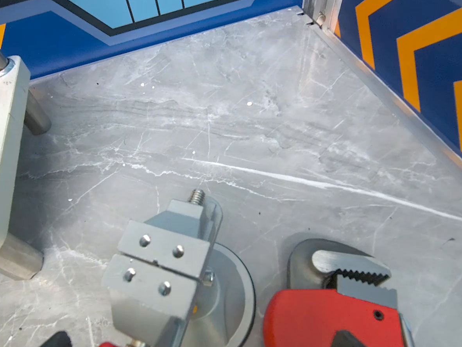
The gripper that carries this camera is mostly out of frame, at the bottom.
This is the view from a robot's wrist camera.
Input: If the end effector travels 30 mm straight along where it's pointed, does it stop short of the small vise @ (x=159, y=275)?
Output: nope
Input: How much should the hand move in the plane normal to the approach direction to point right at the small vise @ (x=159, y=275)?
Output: left: 14 mm, up: 18 mm
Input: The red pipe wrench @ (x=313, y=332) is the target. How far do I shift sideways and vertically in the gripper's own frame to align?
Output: right: 59 mm, down: 31 mm
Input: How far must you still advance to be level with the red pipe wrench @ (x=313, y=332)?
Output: ~27 mm
